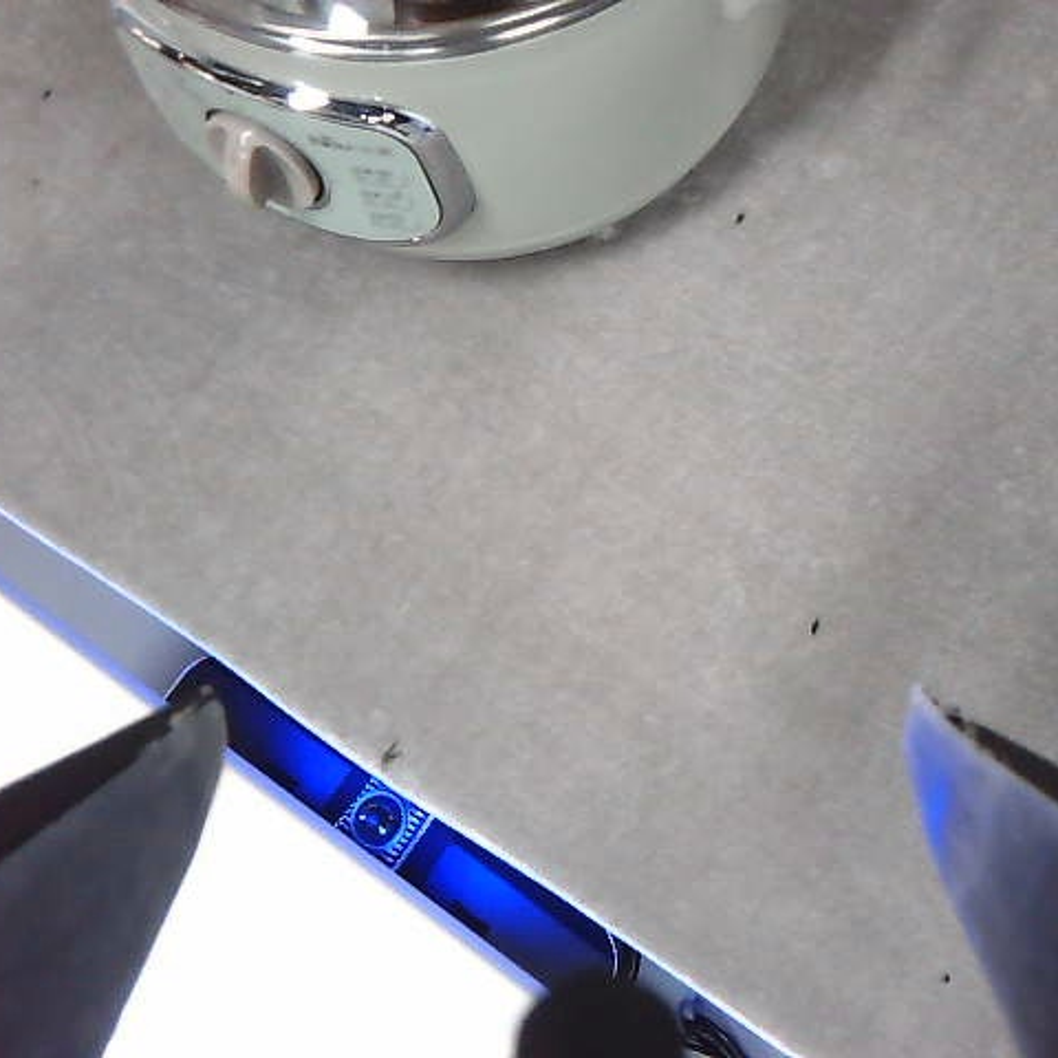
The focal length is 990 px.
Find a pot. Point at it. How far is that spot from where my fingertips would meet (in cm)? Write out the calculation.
Where the fingertips would meet: at (594, 764), depth ≈ 12.3 cm
Pot: at (505, 155), depth ≈ 31.7 cm
Forward = object depth − fingertip depth = 31.7 − 12.3 = 19.4 cm
Right of the fingertips ≈ -2.7 cm
Down from the fingertips ≈ -14.8 cm
Total distance = √(forward² + right² + down²) = √(19.4² + (-2.7)² + (-14.8)²) = 24.5 cm
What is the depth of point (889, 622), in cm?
36.4
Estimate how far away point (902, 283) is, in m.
0.390
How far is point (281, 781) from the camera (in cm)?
36.8
